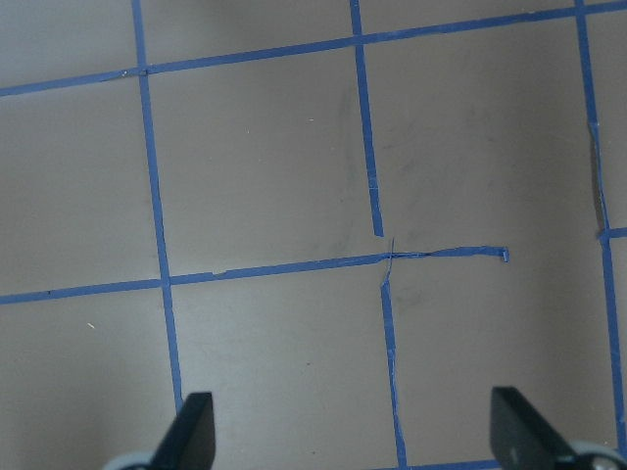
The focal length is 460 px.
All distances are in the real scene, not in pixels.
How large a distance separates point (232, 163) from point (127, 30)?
7.49 inches

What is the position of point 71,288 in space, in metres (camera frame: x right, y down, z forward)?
(-0.280, 0.060, 0.522)

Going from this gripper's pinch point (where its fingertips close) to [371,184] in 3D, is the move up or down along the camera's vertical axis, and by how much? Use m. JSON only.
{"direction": "up", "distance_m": 0.115}

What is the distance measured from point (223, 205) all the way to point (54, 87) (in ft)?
0.777

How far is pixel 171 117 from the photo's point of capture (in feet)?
1.669

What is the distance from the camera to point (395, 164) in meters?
0.495

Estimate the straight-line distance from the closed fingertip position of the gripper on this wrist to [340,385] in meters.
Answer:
0.363

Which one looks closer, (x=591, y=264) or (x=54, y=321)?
(x=591, y=264)

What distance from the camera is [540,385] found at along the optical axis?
0.493 metres

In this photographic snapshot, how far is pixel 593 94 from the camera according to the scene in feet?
1.575

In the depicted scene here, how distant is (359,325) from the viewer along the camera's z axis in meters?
0.503

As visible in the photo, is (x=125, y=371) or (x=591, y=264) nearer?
(x=591, y=264)

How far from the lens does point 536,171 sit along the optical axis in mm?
486

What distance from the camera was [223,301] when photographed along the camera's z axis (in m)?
0.512

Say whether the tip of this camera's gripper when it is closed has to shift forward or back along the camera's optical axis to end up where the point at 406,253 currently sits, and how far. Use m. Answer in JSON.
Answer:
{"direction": "forward", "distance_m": 0.337}

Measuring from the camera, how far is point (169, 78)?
50.7cm

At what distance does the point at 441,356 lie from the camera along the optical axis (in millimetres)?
499

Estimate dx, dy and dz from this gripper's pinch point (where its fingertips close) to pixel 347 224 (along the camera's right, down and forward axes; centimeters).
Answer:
(2.3, -7.1, 34.0)

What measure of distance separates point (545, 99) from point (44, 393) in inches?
25.65

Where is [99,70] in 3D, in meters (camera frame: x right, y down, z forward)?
(-0.243, -0.188, 0.512)

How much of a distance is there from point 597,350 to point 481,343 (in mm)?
123

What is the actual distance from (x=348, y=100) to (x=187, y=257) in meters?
0.249

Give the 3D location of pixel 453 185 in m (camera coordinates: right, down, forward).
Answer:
(0.149, -0.055, 0.492)

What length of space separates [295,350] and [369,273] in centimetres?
11.9
